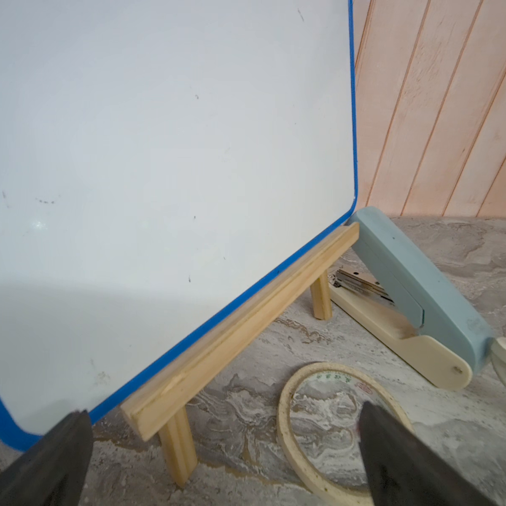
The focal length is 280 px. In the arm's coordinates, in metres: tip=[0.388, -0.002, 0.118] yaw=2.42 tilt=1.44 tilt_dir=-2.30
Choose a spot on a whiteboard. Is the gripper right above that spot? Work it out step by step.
Whiteboard: at (89, 176)
Where the gripper would land: below the picture
Error right in the picture ≈ -0.052 m
Error up in the picture ≈ 0.056 m
Picture right, in the arm's axes = (cos(yaw), sin(yaw)) = (cos(2.42), sin(2.42)) = (-0.751, 0.661)
Picture up, in the arm's axes = (-sin(yaw), cos(yaw)) = (-0.661, -0.751)
Move = error right · picture right + error up · picture up = -0.052 · (-0.751, 0.661) + 0.056 · (-0.661, -0.751) = (0.002, -0.076) m
Target = tip + move = (0.388, -0.002) + (0.002, -0.076) = (0.390, -0.078) m
Distance to move = √(0.002² + (-0.076)²) = 0.076 m
Lined up (within 0.02 m)? 0.076 ≥ 0.02, so no
